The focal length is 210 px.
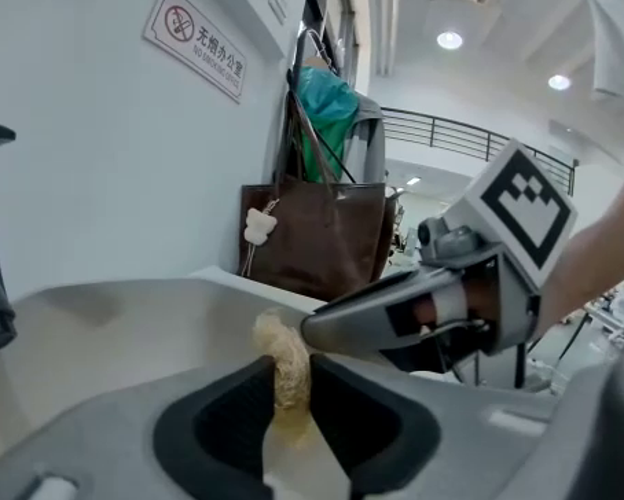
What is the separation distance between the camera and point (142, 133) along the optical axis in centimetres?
20.7

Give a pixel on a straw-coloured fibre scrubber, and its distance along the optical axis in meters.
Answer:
(287,353), 0.106 meters

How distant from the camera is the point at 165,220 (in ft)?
0.930

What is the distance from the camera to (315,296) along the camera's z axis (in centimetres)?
43.8

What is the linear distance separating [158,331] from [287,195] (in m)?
0.411

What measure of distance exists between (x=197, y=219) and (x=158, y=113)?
0.194m

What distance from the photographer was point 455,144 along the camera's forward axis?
13.892 feet

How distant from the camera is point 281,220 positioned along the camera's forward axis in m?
0.471

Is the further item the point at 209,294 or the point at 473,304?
the point at 209,294

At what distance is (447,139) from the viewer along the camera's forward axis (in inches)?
168.21

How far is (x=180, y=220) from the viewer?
31.5cm

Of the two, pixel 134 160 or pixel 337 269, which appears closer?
pixel 134 160

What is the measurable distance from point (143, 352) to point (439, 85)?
21.906 ft

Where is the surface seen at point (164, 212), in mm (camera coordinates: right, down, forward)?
(-230, -61, 277)

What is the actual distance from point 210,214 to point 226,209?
0.052m

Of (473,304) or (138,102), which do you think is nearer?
(473,304)

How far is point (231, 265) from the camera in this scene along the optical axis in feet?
1.651

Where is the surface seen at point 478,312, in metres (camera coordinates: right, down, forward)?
(0.096, 0.035, 0.099)
